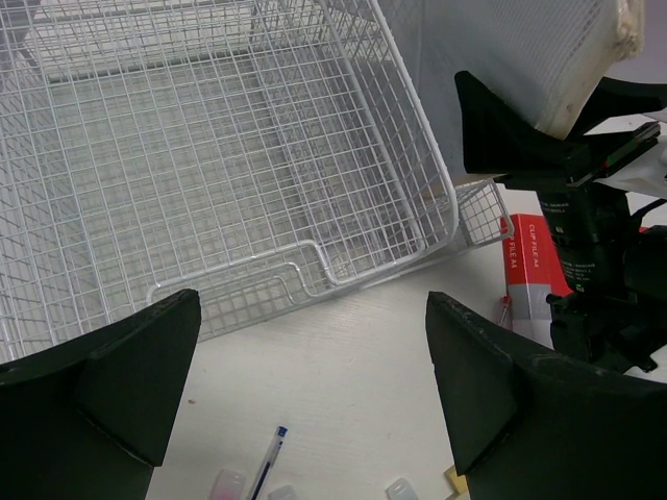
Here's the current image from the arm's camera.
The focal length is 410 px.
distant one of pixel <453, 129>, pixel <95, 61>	Pixel <95, 61>
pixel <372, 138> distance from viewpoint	490 mm
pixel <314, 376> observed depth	413 mm
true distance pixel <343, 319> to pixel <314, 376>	66 mm
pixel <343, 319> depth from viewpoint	434 mm
